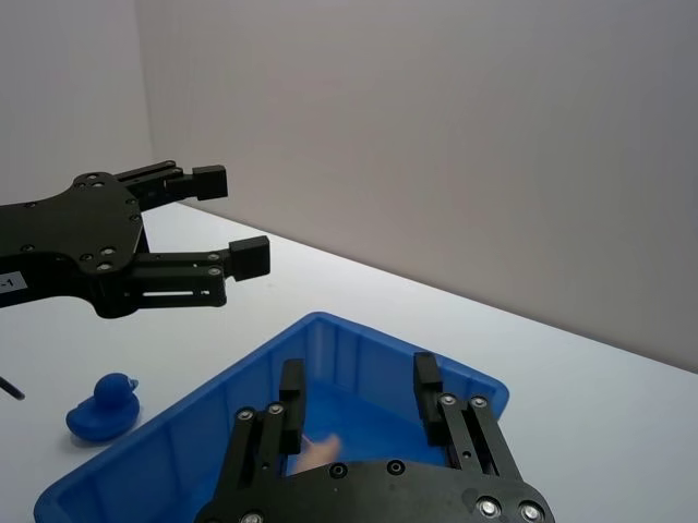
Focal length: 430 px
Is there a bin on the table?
Yes, there is a blue bin on the table.
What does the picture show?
Two black robot grippers are above a white table with a blue bin, which holds a pale pinkish object, and a blue rubber duck beside it.
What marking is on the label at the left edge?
"-1" in dark print on white
Tell me which of the spot at [469, 232] and the point near [317, 446] sits nearer to the lens.
The point near [317, 446], by the look of it.
I need to know which of the spot at [104, 240] and the small blue duck toy near [105, 409] is farther from the camera.
The small blue duck toy near [105, 409] is deeper.
If I drew a straight line from the point near [317, 446] to the small blue duck toy near [105, 409], how long would it be? Round it.
Estimated: 7 in.
